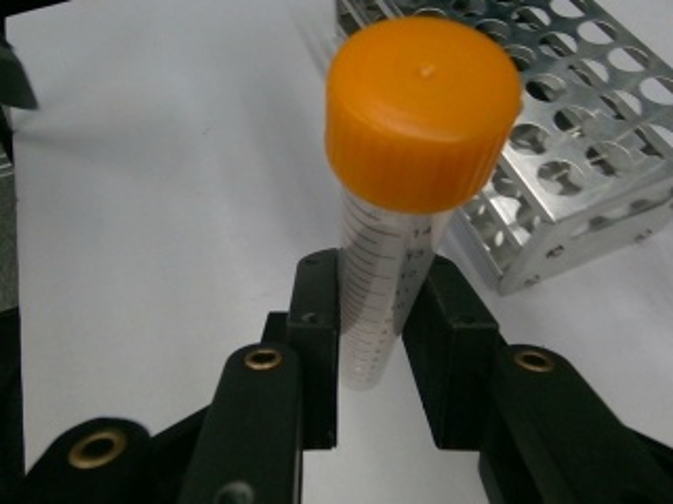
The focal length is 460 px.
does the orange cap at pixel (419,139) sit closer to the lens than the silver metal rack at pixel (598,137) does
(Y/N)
Y
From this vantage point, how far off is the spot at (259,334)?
24.1 centimeters
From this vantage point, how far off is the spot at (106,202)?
28.6 centimeters
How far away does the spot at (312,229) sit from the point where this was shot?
27.0 centimeters
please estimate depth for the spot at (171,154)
30.3 centimeters
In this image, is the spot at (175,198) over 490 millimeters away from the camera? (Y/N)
N
